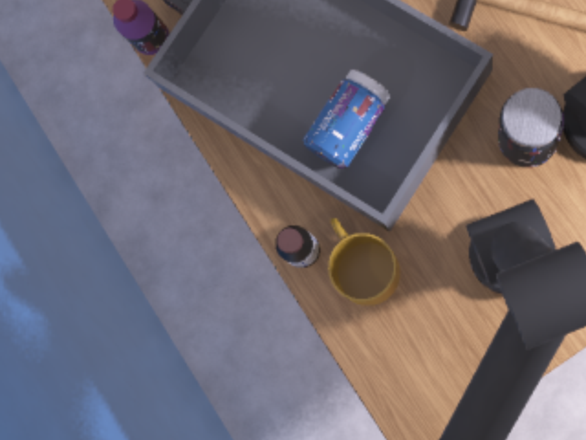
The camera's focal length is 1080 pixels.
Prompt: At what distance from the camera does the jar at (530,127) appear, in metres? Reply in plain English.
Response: The camera is 1.29 m from the jar at (530,127).

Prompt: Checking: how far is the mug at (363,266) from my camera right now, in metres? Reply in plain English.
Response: The mug at (363,266) sits about 1.43 m away.

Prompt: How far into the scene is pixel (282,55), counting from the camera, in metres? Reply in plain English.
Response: About 1.49 m from the camera.

